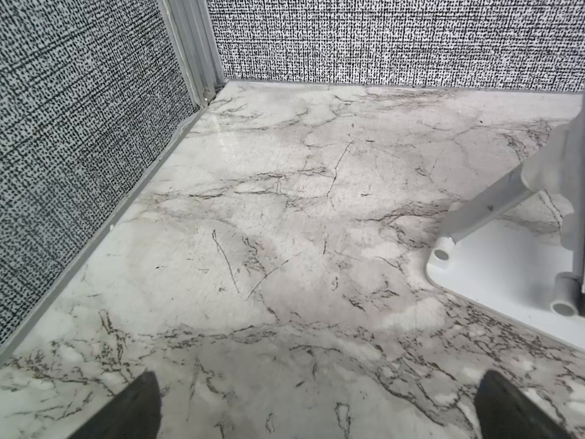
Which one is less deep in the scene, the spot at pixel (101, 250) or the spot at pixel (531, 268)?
The spot at pixel (531, 268)

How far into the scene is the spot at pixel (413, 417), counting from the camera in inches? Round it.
Roughly 6in

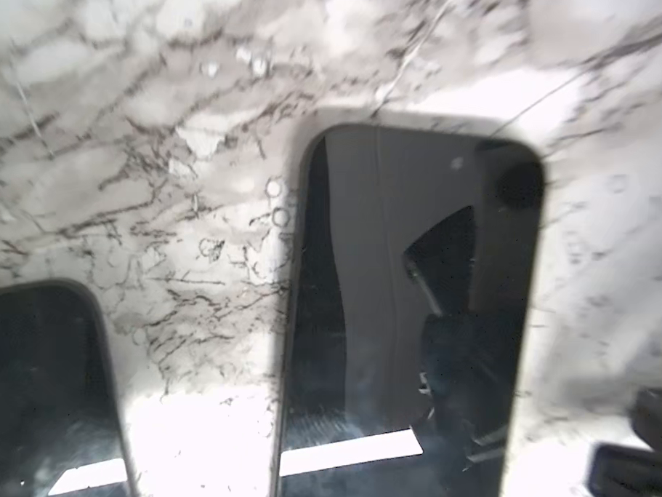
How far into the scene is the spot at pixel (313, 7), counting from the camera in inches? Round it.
Roughly 6in

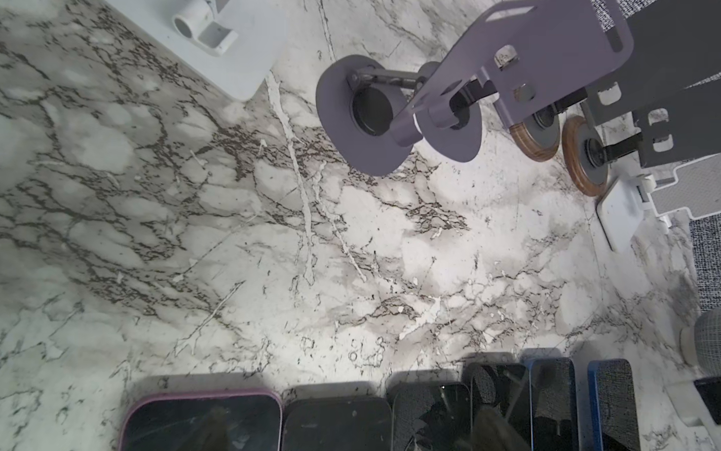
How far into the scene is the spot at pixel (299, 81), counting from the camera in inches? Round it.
Roughly 9in

